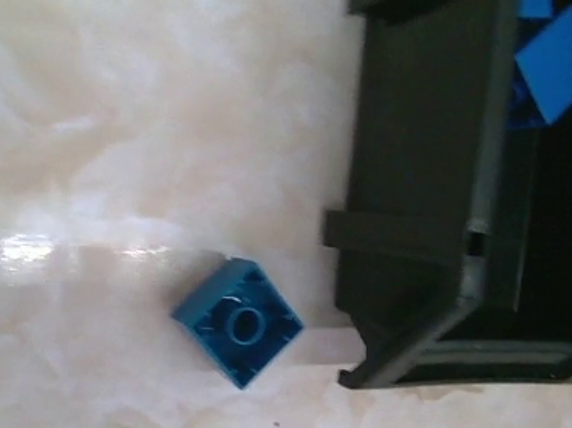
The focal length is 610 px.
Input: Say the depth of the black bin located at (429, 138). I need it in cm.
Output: ~19.9 centimetres
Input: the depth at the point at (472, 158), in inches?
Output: ~6.9 inches
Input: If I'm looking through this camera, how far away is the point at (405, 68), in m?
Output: ~0.219 metres
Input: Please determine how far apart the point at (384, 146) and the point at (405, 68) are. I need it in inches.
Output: ~1.1 inches
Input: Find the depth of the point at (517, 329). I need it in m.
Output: ~0.253 metres
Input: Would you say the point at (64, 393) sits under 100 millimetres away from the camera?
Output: no
